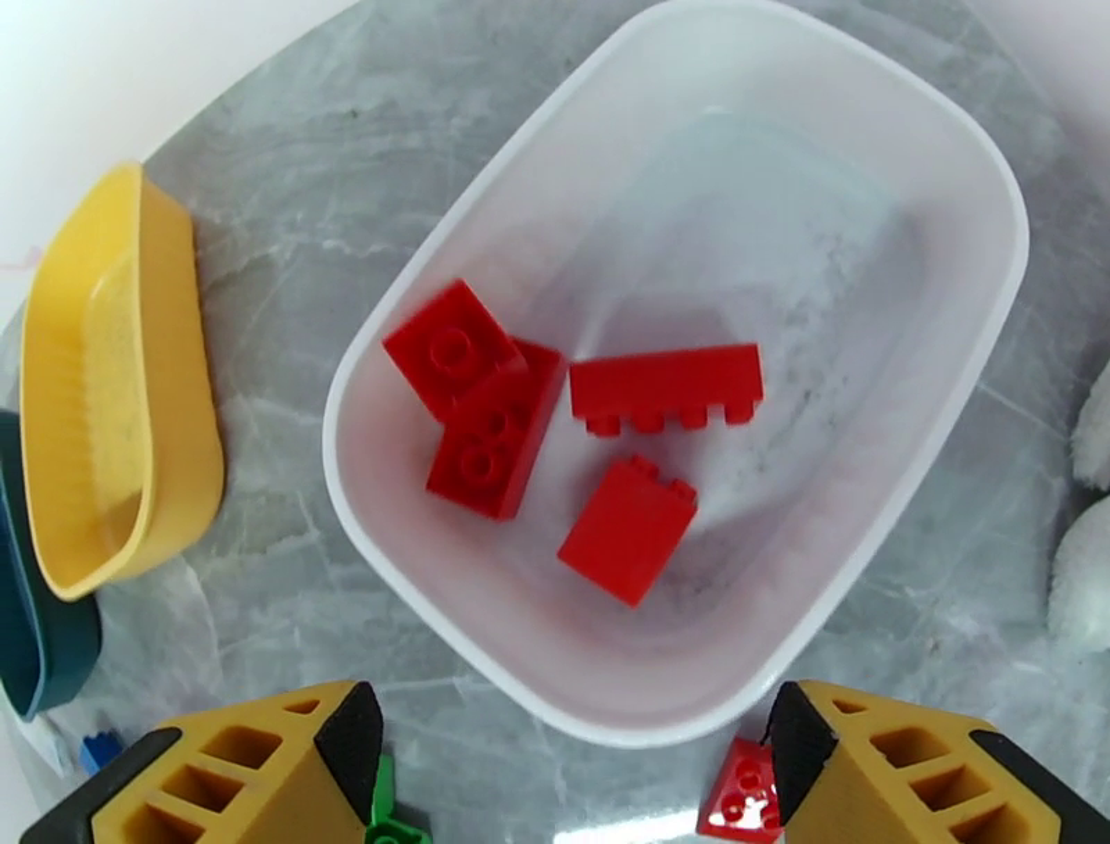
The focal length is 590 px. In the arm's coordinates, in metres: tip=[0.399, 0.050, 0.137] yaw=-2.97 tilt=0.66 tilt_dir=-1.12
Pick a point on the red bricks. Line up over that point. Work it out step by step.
Red bricks: pixel (630, 536)
Spot straight below the gripper: (647, 605)
Error right in the picture ≈ -0.002 m
Error up in the picture ≈ 0.028 m
Picture right, in the arm's axes = (cos(yaw), sin(yaw)) = (cos(-2.97), sin(-2.97)) = (-0.985, -0.171)
Picture up, in the arm's axes = (-sin(yaw), cos(yaw)) = (0.171, -0.985)
Move = error right × picture right + error up × picture up = -0.002 × (-0.985, -0.171) + 0.028 × (0.171, -0.985) = (0.007, -0.027) m
Target = tip + move = (0.399, 0.050) + (0.007, -0.027) = (0.406, 0.023) m
Length of the move = √(0.007² + (-0.027)²) = 0.028 m
Lined up to begin with (within 0.02 m)? 0.028 ≥ 0.02, so no
